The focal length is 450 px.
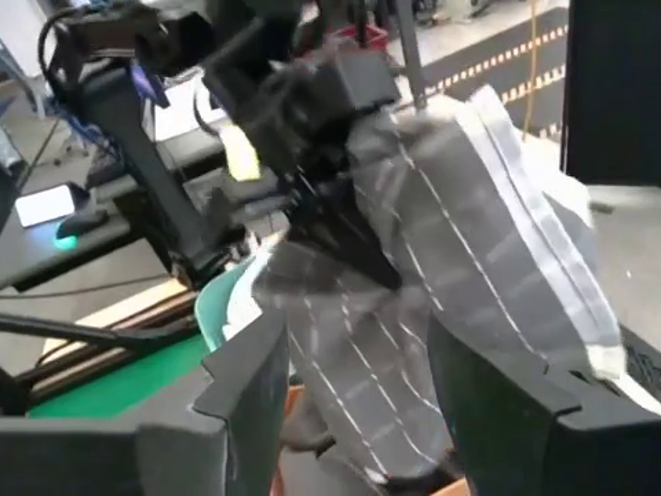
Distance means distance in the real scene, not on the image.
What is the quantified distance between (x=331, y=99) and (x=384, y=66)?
0.040 m

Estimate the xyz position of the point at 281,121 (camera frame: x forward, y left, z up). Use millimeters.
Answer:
(283, 31, 81)

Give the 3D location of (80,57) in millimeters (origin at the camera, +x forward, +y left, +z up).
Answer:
(454, 262, 200)

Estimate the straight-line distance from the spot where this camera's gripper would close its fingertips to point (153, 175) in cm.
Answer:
54.4

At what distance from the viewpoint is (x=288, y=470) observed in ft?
1.309

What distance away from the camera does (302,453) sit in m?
0.405

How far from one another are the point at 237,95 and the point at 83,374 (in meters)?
0.607

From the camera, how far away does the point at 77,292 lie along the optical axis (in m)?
0.926

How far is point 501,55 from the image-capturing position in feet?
10.905

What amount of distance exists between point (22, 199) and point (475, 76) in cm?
296.5

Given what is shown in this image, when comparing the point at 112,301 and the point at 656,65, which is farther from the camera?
the point at 656,65

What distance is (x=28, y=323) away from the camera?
2.040ft

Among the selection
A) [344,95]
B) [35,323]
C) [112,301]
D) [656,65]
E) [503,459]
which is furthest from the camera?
[656,65]

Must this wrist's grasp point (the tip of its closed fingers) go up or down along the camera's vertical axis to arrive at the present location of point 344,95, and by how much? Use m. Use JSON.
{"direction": "up", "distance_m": 0.105}

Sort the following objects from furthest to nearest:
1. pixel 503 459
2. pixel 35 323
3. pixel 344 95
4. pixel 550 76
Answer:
pixel 550 76 > pixel 35 323 > pixel 344 95 > pixel 503 459

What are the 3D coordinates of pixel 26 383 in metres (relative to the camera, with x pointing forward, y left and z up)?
(0.706, 0.498, -0.222)

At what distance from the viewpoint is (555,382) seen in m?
0.069

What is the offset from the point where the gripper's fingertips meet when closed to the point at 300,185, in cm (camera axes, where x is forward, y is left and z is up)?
(16.4, 2.5, 5.7)

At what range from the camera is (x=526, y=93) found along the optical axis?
2.793 meters

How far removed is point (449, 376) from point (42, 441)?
0.075 meters

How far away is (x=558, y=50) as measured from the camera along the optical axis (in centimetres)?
310.9

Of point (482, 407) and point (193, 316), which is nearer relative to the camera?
point (482, 407)

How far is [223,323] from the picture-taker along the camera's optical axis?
23.56 inches

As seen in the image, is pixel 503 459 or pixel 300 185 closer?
pixel 503 459

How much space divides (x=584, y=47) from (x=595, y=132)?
0.355 meters

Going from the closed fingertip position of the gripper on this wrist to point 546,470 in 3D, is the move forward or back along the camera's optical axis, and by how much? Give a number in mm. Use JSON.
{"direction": "back", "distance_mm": 48}

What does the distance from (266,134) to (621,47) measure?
1.858 m
